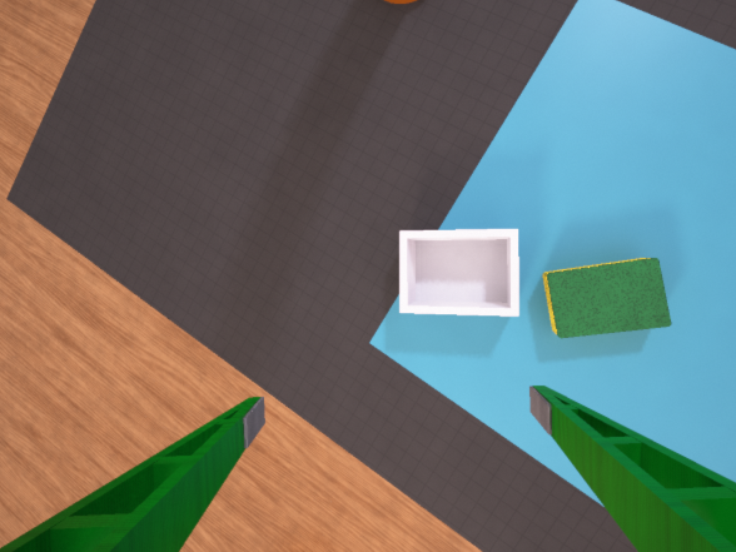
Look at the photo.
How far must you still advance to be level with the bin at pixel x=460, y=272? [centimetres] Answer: ~27 cm
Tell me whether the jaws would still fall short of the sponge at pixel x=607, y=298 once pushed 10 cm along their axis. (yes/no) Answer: yes
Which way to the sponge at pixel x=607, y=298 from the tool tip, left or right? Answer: right
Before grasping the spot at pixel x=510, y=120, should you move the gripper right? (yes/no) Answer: yes
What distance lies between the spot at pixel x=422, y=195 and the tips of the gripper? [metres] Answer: ~0.31 m
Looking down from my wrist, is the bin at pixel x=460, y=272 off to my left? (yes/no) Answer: no
